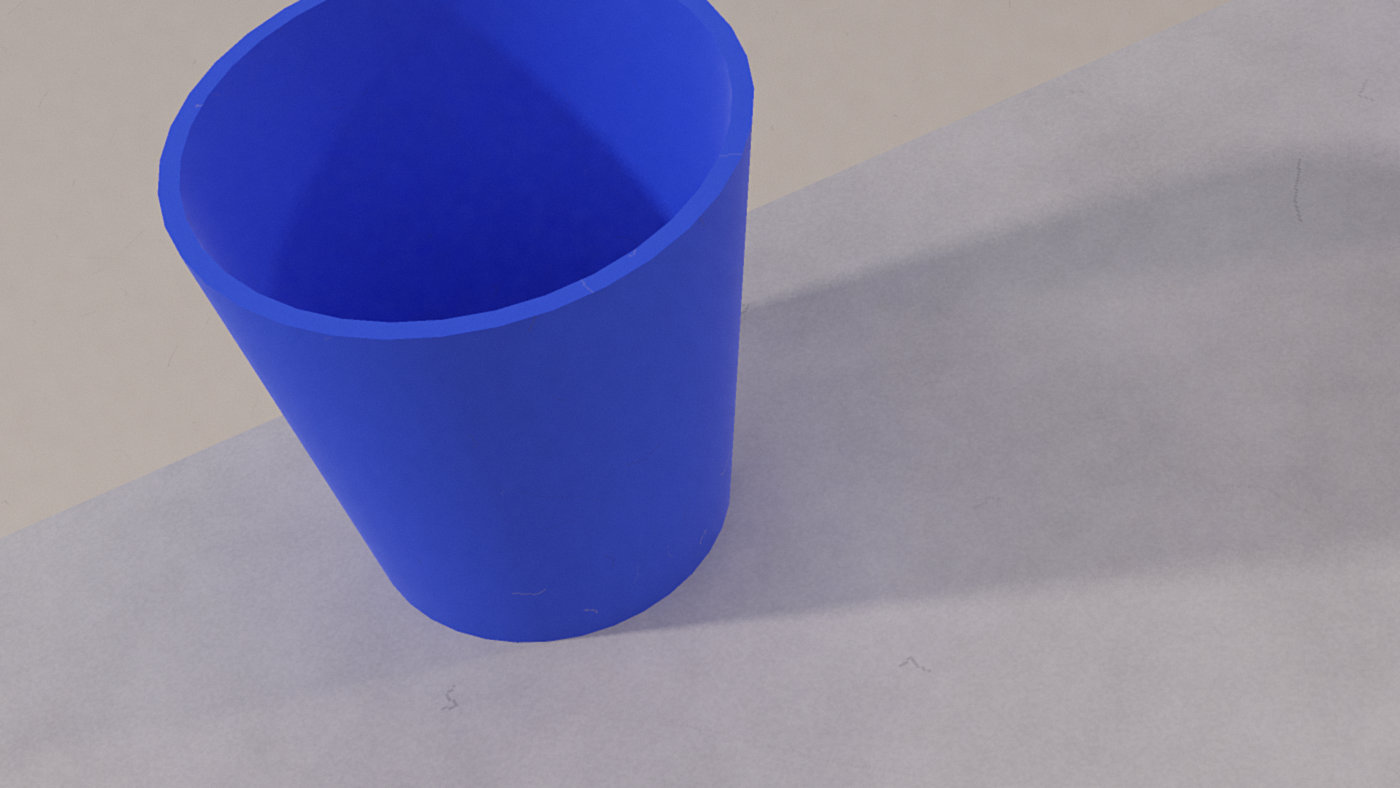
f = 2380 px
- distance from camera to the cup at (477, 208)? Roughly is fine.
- It's 38 centimeters away.
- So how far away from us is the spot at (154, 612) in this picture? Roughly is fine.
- It's roughly 37 centimeters from the lens.
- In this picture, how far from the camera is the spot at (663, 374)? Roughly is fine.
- Maybe 32 centimeters.
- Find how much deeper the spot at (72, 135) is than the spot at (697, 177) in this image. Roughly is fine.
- Close to 116 centimeters.
